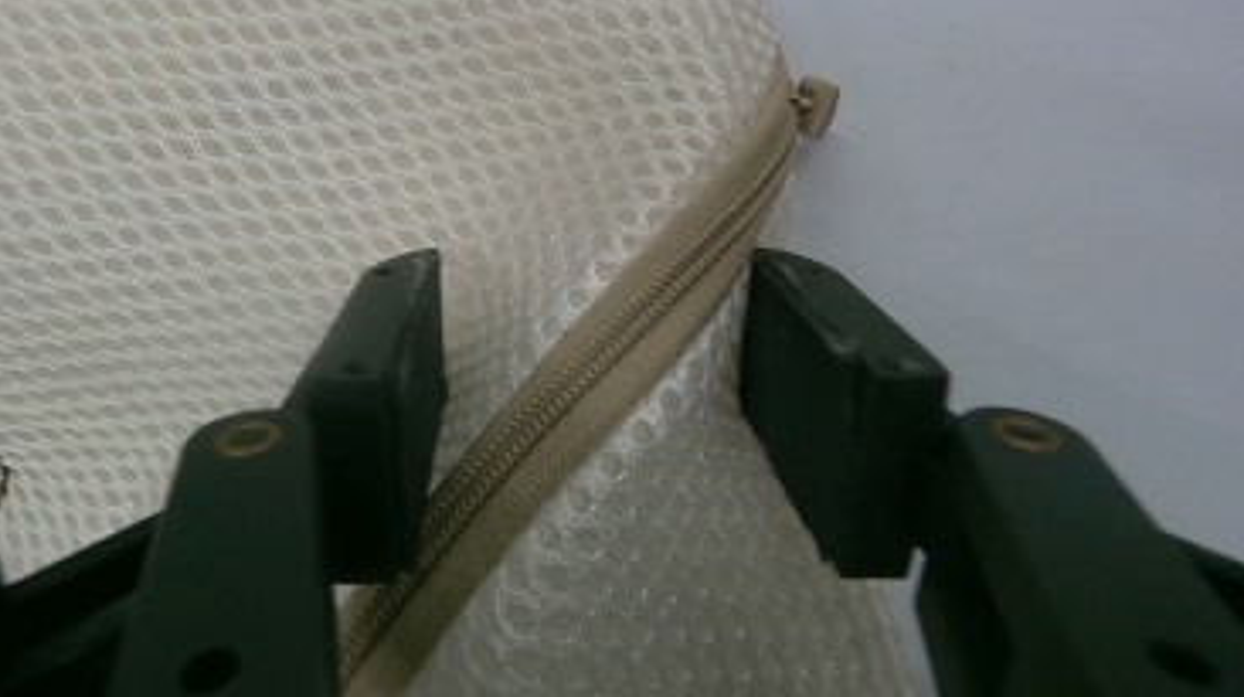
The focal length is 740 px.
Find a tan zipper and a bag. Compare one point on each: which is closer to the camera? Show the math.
Tan zipper: pixel (576, 399), depth ≈ 8.9 cm
Bag: pixel (202, 93), depth ≈ 12.5 cm
Depths: 8.9 < 12.5
Closer to the camera: tan zipper
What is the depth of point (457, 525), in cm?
8.6
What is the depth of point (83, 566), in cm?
6.2
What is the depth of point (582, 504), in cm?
8.7
